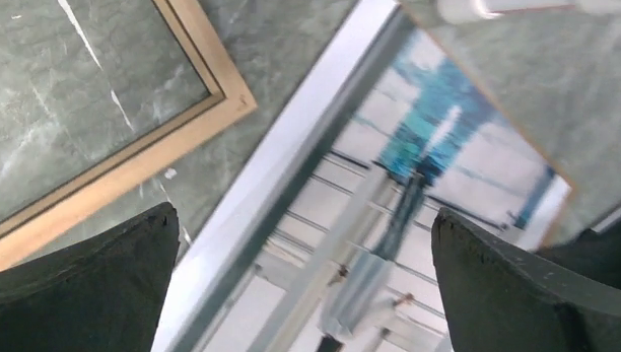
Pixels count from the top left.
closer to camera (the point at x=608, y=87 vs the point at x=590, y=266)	point at x=590, y=266
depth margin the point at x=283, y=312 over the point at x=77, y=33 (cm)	8.9
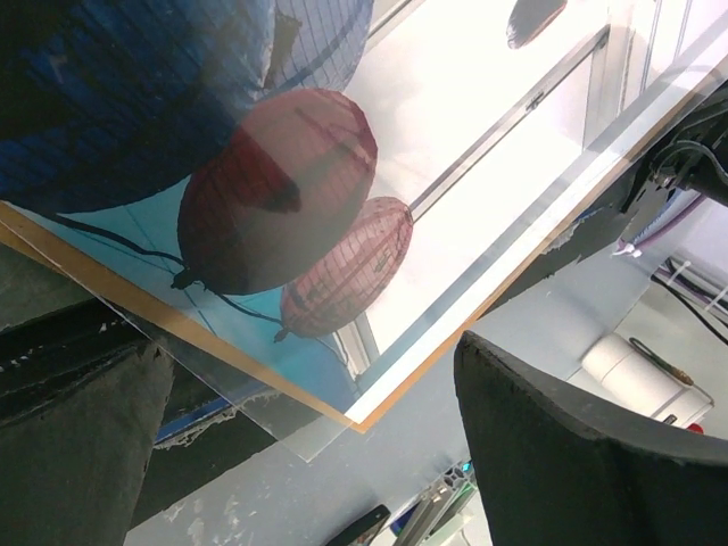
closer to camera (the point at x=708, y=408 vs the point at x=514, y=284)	point at x=514, y=284
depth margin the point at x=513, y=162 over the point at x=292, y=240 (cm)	6.1
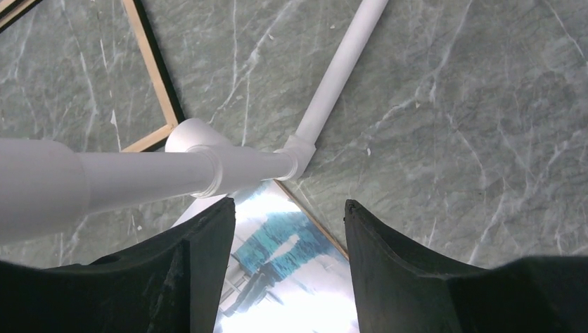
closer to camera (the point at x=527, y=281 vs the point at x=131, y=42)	point at x=527, y=281
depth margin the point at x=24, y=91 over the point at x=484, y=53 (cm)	19.2
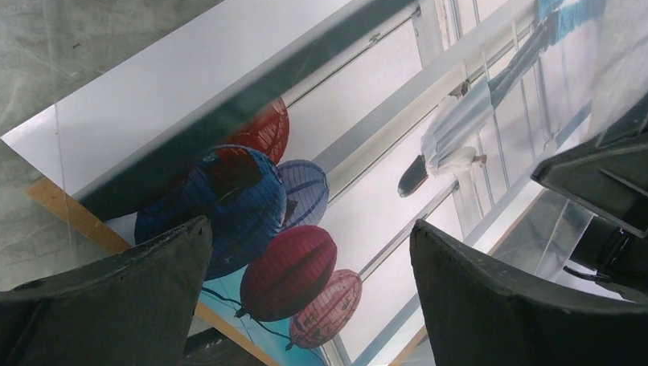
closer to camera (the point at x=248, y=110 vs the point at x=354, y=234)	point at x=248, y=110
